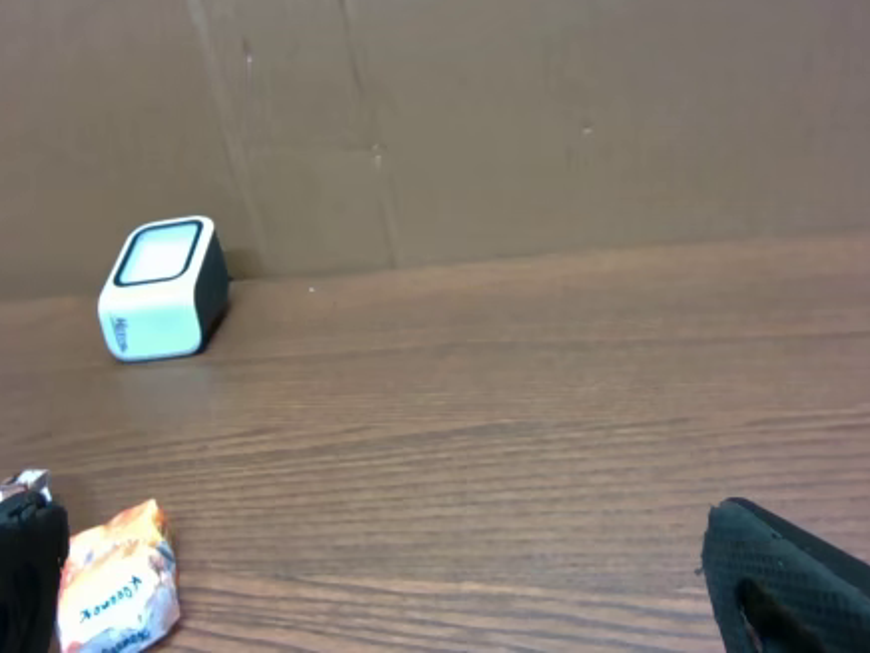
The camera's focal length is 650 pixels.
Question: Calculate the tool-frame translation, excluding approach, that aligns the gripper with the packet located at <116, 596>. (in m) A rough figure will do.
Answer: 0.13 m left / 0.18 m down

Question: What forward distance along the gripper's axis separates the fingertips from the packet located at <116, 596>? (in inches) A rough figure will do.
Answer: 5 in

